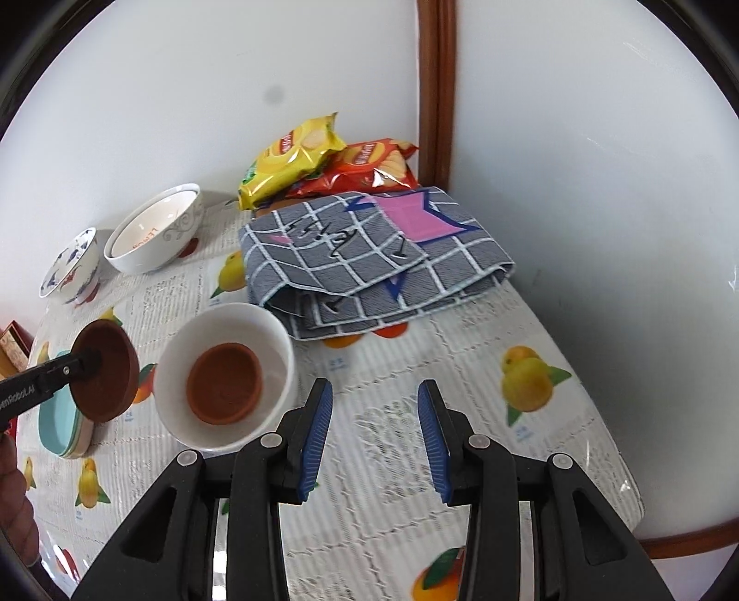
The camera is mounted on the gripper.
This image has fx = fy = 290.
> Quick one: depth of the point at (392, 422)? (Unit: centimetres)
21.2 cm
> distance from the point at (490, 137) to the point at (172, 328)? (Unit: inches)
21.1 in
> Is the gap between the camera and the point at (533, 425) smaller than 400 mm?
yes
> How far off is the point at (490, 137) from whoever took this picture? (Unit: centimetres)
37.3 cm
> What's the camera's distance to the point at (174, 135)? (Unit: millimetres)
329 mm
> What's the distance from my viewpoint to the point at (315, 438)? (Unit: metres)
0.085 m
